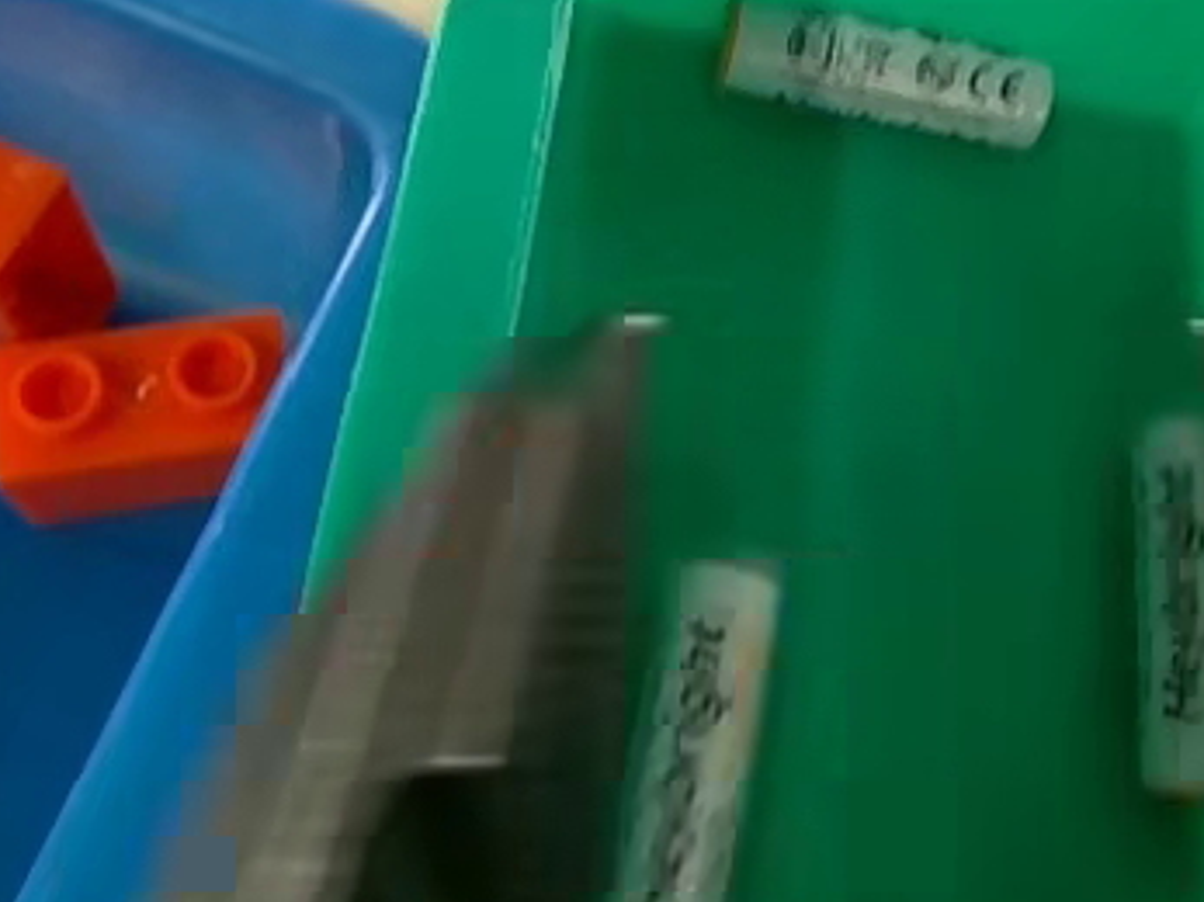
Input: If a crop mistakenly cut the long orange toy brick at (130, 418) out of the photo, which half was removed, right or left?
Output: left
Input: To put the long orange toy brick at (130, 418) dead centre, is aiming the camera a bit more to the right the correct fix?
Output: no
Input: If the image is covered over from the top downward, is the silver battery at (817, 57) hidden before the long orange toy brick at (130, 418)?
Output: yes
Input: Suppose the right side of the image were blacked out. Would the silver battery at (817, 57) be hidden?
Output: yes
Input: For the quickest grab of the silver battery at (817, 57), should the gripper parked at the right or left edge of the picture be used?
Output: right
